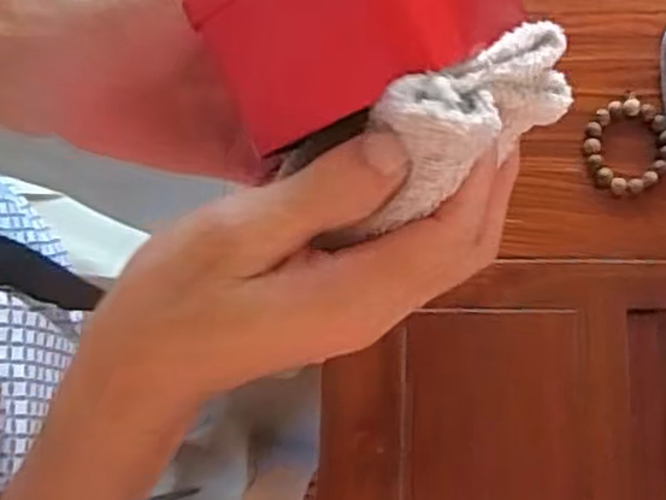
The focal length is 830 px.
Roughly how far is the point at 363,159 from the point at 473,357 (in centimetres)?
46.4

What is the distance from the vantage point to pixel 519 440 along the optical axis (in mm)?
686

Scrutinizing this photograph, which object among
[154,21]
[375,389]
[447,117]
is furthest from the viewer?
[375,389]

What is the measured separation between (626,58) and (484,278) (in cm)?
25.3

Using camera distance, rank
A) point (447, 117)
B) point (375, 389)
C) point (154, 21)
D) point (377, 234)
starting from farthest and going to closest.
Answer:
1. point (375, 389)
2. point (154, 21)
3. point (377, 234)
4. point (447, 117)

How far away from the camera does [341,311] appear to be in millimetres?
273

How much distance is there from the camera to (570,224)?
0.719 metres

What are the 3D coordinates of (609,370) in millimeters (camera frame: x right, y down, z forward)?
(243, 106, 698)

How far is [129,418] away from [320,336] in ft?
0.232

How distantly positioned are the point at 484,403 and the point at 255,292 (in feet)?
1.532

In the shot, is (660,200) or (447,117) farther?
(660,200)

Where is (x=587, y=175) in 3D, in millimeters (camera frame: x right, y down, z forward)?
(231, -68, 722)

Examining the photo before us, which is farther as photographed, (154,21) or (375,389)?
(375,389)

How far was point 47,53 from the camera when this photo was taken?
0.353 m

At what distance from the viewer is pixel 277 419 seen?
1.379m

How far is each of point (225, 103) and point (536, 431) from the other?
17.16 inches

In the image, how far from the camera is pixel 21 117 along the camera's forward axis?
1.221ft

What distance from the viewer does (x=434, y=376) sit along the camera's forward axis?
710 mm

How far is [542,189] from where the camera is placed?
728 mm

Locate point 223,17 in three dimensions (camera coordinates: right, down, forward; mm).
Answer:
(-37, -81, 297)

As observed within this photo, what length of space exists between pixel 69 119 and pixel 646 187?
525 mm

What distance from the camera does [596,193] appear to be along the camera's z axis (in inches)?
28.30

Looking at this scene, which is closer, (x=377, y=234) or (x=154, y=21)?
(x=377, y=234)
